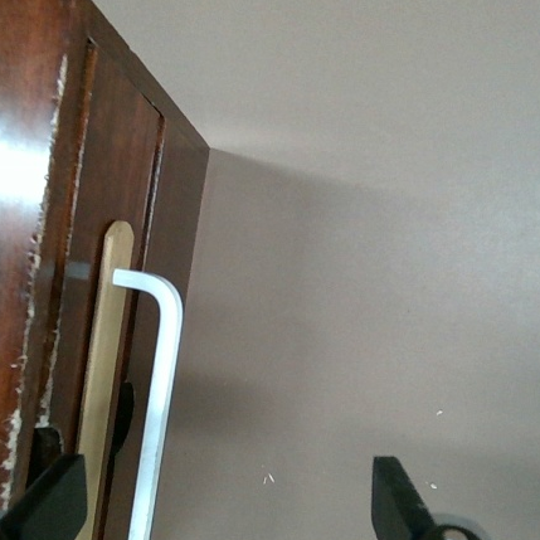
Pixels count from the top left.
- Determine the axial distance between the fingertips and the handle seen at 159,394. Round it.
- 5 cm
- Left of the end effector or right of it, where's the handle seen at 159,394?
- left
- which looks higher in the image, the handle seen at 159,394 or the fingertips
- the handle seen at 159,394
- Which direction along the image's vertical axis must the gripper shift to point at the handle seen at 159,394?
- up
